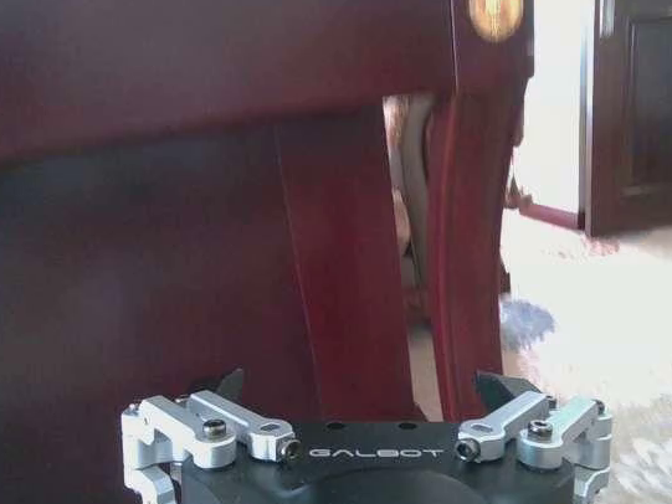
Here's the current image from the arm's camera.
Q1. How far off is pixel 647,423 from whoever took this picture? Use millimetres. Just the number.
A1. 902

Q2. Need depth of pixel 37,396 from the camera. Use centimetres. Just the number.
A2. 79.8

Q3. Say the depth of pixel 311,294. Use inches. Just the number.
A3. 33.4

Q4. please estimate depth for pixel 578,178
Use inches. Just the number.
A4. 79.6

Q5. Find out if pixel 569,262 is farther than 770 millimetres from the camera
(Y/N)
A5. Y.

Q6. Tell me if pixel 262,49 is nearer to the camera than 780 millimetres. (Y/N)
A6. Y.

